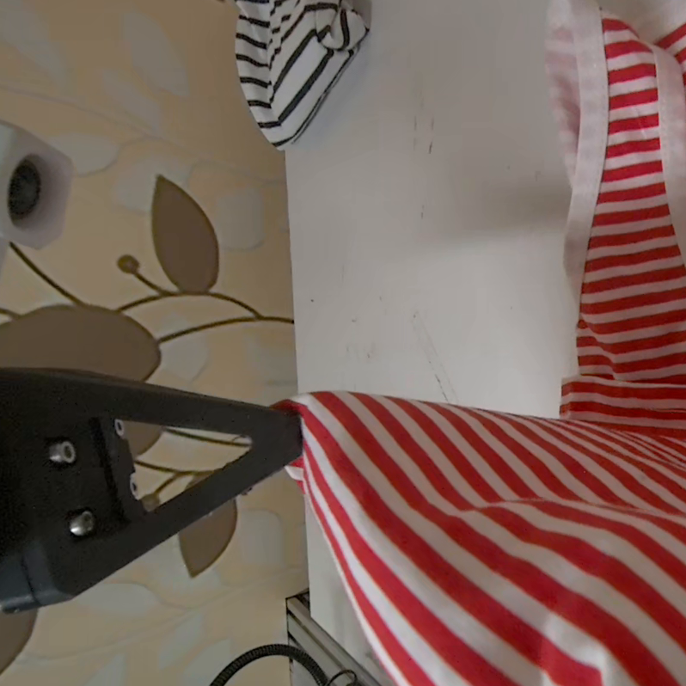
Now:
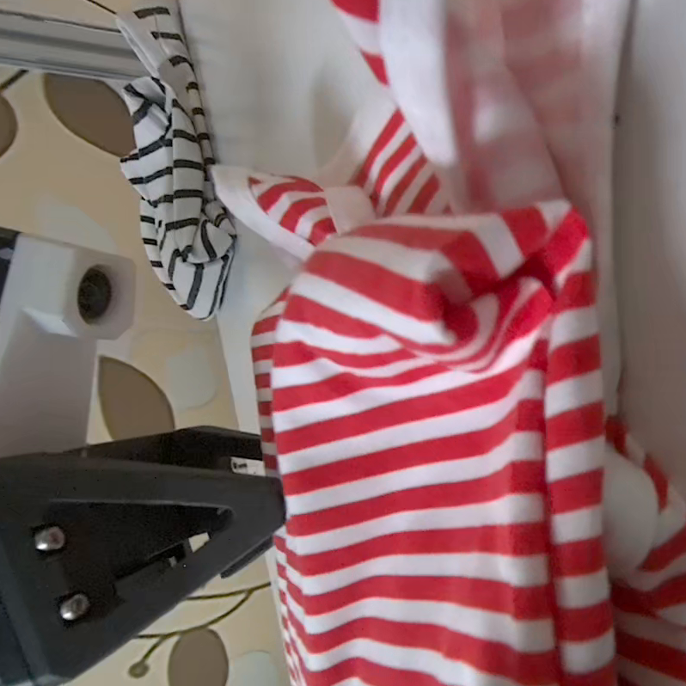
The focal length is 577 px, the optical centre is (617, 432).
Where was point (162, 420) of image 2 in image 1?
[206, 259]
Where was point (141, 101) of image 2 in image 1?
out of view
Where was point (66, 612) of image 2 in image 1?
moved
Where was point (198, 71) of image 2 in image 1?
out of view
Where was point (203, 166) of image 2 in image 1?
out of view
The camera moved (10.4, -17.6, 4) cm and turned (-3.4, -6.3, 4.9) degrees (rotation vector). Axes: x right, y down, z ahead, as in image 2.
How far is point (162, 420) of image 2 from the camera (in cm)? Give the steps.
Match in image 1: (206, 259)
Lens distortion: small, but non-square pixels can throw off triangulation
Depth: about 63.7 cm
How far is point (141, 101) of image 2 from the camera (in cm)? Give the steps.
Match in image 1: out of view, so can't triangulate
Depth: about 40.3 cm
